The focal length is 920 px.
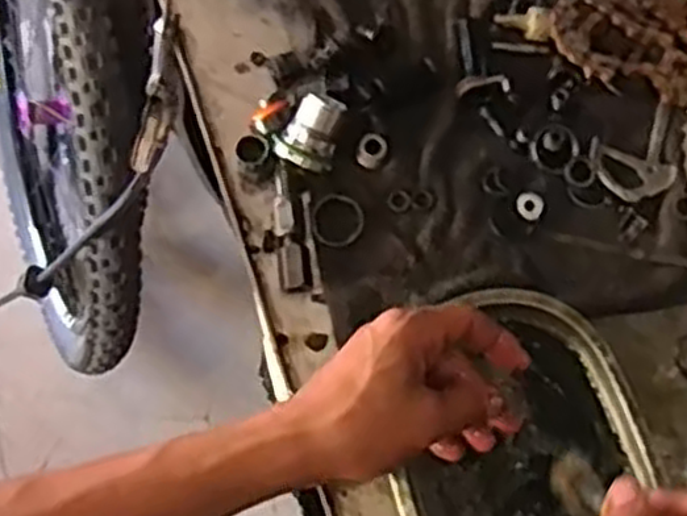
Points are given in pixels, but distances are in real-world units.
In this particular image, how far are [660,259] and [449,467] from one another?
200 millimetres

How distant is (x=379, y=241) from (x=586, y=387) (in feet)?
0.535

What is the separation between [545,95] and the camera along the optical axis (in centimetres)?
64.3

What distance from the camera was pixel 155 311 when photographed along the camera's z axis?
1.552m

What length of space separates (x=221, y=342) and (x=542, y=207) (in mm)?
1037

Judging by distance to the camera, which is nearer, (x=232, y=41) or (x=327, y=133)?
(x=327, y=133)

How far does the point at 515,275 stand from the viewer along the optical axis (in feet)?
1.999

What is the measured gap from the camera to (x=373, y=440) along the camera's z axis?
46.9 centimetres

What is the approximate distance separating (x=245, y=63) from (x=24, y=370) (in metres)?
0.995

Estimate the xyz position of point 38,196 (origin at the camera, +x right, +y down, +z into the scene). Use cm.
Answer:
(-47.9, -9.9, 148.4)

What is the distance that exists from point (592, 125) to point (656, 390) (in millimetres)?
185

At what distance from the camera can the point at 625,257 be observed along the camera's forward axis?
0.617 meters

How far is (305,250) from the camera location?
0.612 meters

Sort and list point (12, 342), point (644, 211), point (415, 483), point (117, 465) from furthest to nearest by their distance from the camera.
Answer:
point (12, 342) > point (644, 211) > point (415, 483) > point (117, 465)

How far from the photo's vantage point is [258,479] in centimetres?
45.5

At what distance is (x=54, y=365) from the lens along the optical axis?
1530mm

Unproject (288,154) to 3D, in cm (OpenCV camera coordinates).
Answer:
(-3.5, -6.8, 60.5)

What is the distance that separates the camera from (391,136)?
2.070 ft

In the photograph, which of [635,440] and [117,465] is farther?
[635,440]

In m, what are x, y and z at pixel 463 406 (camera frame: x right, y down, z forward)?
(0.065, 0.079, 0.499)

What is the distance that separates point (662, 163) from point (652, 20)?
0.349 ft

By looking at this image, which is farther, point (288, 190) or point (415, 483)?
point (288, 190)

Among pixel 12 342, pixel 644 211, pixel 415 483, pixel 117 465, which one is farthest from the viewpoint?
pixel 12 342
